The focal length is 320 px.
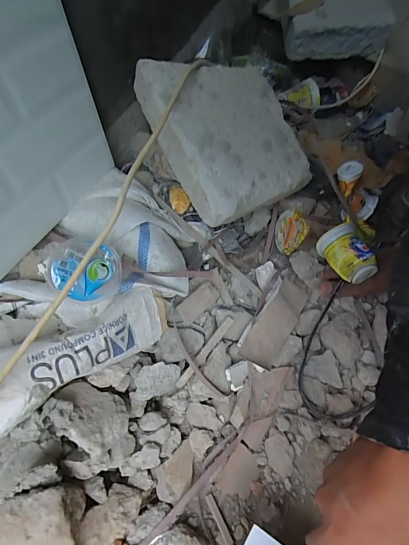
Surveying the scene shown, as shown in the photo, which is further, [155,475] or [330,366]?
[330,366]

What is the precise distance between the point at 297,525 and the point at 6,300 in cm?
46.8

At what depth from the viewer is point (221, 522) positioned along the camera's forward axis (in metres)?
0.40

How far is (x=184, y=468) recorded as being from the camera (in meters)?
0.42

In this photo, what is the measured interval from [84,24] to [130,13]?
7.6 cm

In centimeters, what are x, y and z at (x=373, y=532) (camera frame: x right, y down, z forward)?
(12.9, 19.9, 22.8)

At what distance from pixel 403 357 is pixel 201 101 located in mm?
416

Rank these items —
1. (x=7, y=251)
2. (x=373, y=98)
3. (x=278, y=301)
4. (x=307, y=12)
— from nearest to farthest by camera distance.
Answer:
(x=7, y=251), (x=278, y=301), (x=307, y=12), (x=373, y=98)

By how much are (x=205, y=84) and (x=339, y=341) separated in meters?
0.43

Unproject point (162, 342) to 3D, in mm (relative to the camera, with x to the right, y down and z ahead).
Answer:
(-58, 101, 454)

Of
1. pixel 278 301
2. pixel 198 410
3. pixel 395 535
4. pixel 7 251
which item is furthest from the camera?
pixel 278 301

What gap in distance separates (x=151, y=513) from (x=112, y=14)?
2.097 ft

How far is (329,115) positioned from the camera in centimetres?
74.5

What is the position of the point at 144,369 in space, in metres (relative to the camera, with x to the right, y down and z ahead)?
(-0.079, 0.131, 0.423)

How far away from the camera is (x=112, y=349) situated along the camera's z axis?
386 millimetres

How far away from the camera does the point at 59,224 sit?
1.518 ft

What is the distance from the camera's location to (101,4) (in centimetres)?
40.5

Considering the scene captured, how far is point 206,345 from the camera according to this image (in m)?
0.46

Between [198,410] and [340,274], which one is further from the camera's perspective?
[340,274]

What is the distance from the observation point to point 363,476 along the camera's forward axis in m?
0.24

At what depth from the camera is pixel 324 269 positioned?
0.54 m

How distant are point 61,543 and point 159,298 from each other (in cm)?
27.8
